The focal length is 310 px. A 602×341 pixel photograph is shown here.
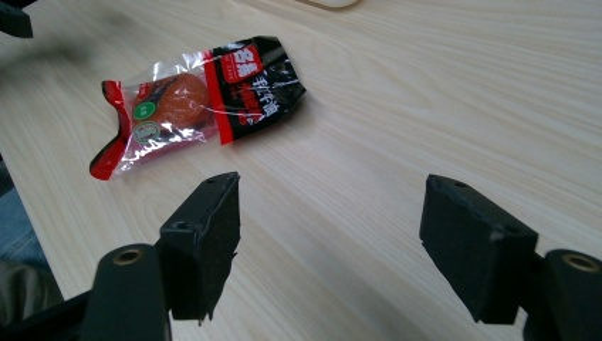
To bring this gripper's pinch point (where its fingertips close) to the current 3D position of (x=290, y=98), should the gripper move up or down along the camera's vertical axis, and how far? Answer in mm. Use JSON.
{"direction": "up", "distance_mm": 57}

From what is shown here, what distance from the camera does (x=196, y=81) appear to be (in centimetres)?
23.9

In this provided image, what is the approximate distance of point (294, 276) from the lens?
0.518 feet

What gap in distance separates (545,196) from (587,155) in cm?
3.6

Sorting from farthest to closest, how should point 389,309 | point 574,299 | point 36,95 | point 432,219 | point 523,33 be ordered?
point 36,95
point 523,33
point 389,309
point 432,219
point 574,299

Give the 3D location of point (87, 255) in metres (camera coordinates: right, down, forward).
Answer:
(-0.133, 0.053, 0.192)

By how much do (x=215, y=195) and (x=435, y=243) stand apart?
65 mm

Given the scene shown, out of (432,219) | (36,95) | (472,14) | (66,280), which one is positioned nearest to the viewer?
(432,219)

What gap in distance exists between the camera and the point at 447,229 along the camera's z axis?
0.279 ft

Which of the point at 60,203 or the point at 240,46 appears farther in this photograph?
the point at 240,46

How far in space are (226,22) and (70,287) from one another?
26.8 centimetres

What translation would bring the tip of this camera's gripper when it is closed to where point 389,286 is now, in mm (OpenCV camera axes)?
(34, 49, 34)

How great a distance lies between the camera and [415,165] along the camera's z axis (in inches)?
7.09

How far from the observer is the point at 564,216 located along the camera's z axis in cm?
14.8

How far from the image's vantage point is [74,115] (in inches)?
11.09

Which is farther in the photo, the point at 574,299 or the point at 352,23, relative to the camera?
the point at 352,23

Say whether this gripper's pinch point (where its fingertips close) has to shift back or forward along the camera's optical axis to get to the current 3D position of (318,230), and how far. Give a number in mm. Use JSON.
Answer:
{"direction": "forward", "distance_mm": 57}

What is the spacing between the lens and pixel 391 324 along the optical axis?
5.40 inches

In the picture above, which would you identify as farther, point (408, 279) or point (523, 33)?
point (523, 33)

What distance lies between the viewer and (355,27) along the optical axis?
26.7 cm

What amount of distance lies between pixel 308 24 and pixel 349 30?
4.2 centimetres

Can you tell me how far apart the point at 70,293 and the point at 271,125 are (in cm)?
16.0

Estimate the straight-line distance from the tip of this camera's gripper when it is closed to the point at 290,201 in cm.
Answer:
7.4

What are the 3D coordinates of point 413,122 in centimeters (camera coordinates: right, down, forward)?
(7.3, -3.0, 19.7)

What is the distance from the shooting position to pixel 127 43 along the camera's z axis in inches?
13.37

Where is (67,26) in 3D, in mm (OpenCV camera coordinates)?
(-305, -188, 401)

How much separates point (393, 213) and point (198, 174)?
0.130 m
